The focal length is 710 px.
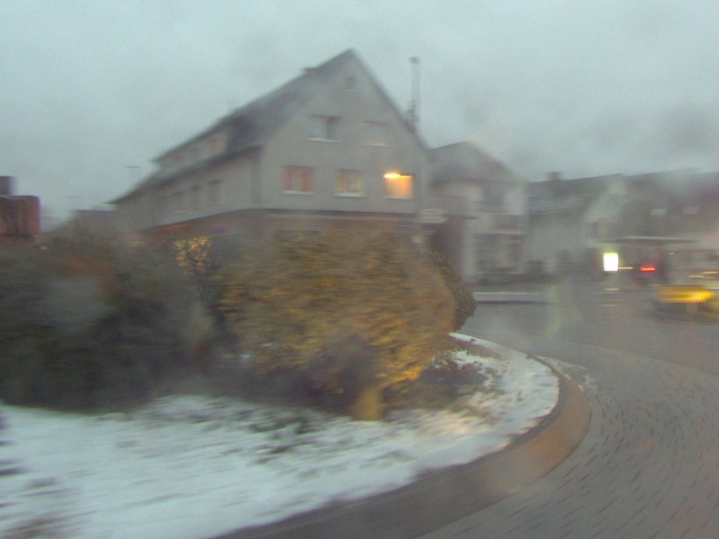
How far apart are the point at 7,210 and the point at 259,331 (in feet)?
14.6

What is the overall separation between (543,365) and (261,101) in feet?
120

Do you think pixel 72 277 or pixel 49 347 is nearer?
pixel 49 347

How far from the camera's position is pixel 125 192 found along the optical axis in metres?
57.4

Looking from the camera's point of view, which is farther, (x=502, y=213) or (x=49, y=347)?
(x=502, y=213)

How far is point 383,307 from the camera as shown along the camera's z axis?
5769 millimetres

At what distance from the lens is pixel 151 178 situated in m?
53.6

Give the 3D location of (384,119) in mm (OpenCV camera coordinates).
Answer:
(1444, -8214, 39907)

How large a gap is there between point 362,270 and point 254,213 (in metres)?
32.6

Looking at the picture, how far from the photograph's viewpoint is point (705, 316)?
1883 cm

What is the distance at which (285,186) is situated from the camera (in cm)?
3720

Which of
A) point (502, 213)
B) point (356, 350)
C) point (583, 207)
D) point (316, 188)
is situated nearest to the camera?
point (356, 350)

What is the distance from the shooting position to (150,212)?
5426 centimetres

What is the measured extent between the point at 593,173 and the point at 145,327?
53392mm

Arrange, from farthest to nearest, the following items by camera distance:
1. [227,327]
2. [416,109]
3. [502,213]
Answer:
[502,213] → [416,109] → [227,327]

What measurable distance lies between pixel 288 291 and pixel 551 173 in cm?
5467

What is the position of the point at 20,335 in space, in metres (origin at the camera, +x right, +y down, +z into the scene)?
(-2.63, 0.48, 5.66)

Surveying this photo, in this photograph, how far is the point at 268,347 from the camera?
610 centimetres

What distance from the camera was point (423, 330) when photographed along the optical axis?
606cm

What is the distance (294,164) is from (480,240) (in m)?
13.7

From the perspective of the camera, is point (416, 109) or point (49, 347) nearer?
point (49, 347)

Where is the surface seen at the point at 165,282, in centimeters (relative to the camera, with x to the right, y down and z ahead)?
(-180, 11, 671)

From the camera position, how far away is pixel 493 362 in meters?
8.22
